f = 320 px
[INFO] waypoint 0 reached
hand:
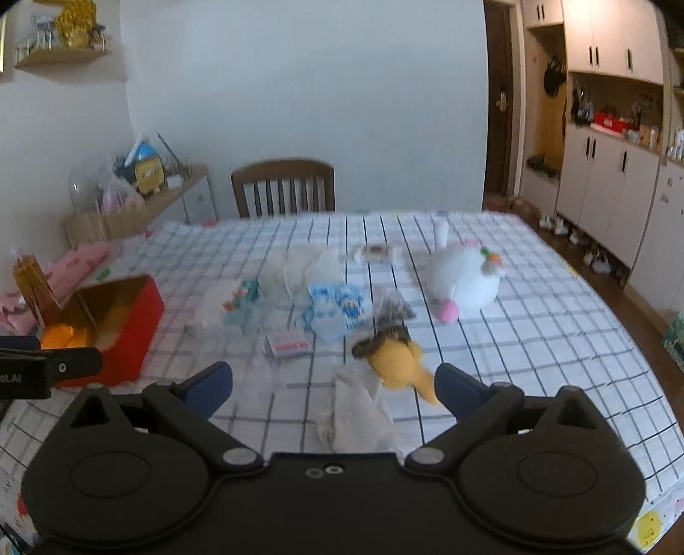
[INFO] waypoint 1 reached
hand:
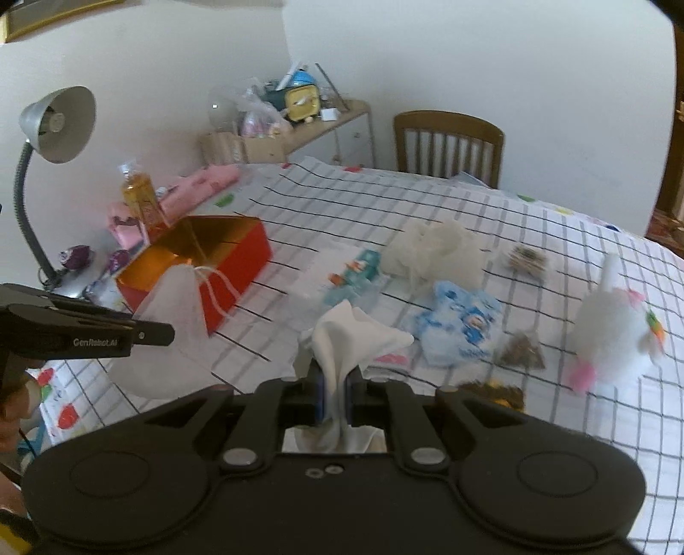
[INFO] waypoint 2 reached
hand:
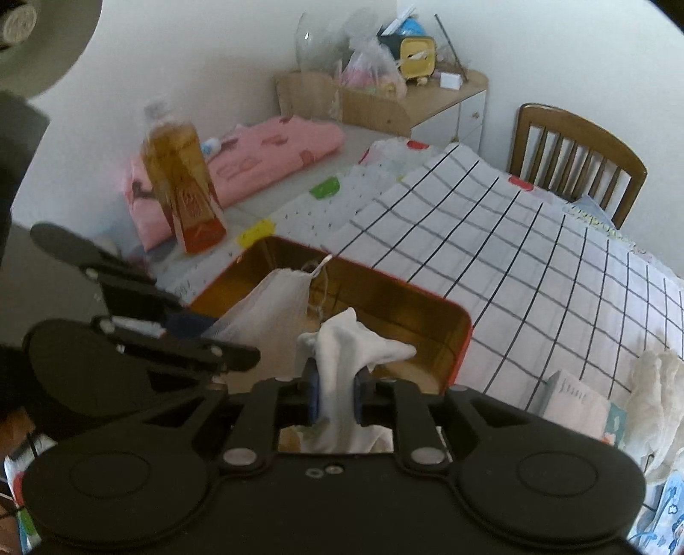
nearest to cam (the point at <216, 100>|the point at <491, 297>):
point at <491, 297>
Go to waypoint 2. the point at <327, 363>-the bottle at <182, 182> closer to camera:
point at <327, 363>
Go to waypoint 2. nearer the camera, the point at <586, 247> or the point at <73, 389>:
point at <73, 389>
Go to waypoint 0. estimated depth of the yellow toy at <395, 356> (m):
0.325
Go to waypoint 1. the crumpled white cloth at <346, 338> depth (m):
0.135
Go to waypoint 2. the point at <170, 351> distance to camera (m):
0.121
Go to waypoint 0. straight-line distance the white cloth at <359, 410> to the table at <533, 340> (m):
0.255
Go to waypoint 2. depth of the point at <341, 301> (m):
0.275
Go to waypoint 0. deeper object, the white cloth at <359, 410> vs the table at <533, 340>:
table
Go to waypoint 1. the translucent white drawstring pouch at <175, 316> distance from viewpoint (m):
0.249
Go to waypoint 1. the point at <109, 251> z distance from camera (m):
0.612
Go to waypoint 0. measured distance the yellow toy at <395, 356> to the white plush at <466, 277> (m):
0.146
